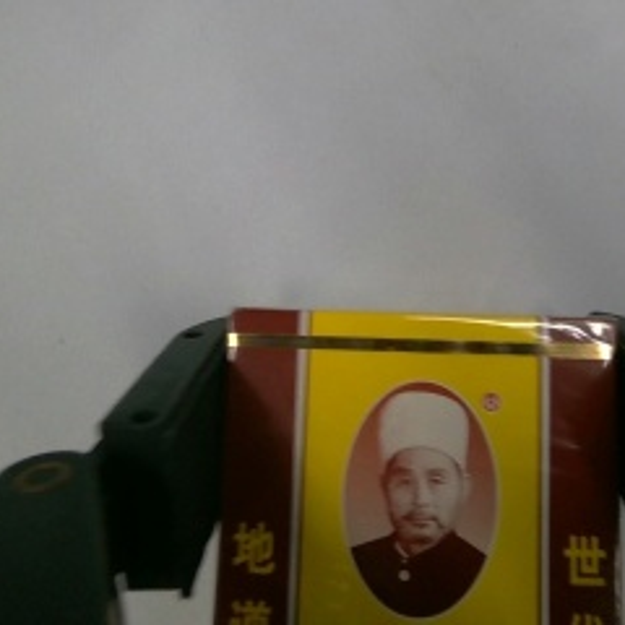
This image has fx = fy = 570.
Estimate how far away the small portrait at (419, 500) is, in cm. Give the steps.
Real size ≈ 1.8 cm
Edge pixels: (345, 500), (493, 500)
Size in pixels = 493 - 345 = 148 px
Depth = focal length · real size / size in pixels = 570 · 1.8 / 148 = 6.9 cm
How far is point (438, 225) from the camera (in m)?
0.11
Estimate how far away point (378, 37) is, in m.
0.11
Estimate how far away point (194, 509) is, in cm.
6.8
